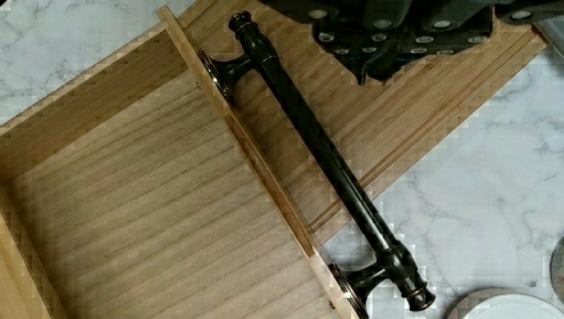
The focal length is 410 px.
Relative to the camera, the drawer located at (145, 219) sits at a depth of 0.43 m.
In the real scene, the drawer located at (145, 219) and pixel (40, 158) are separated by 0.13 m, point to point.
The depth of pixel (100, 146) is 0.44 m.
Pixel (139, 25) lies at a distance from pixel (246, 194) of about 0.23 m.
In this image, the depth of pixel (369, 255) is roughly 0.41 m.
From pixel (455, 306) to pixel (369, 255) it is 0.09 m.
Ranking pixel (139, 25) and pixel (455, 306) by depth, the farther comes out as pixel (139, 25).
